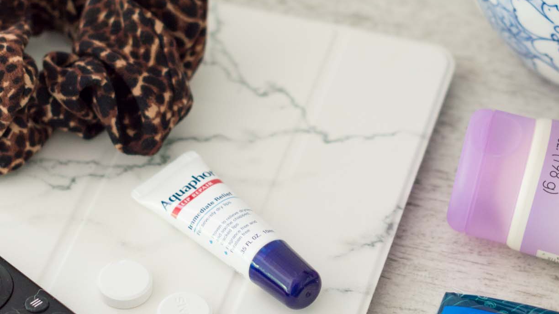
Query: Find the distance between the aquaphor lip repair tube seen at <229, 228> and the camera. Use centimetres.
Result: Roughly 52.2 cm.
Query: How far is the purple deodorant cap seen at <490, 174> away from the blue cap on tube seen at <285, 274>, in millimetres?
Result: That's roughly 78 mm.
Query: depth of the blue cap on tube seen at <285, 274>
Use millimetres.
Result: Its depth is about 506 mm.
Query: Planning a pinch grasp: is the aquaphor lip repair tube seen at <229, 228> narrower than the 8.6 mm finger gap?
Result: no
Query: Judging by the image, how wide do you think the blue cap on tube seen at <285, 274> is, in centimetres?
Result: Maybe 1.6 cm.
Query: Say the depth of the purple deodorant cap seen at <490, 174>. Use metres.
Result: Close to 0.520 m.
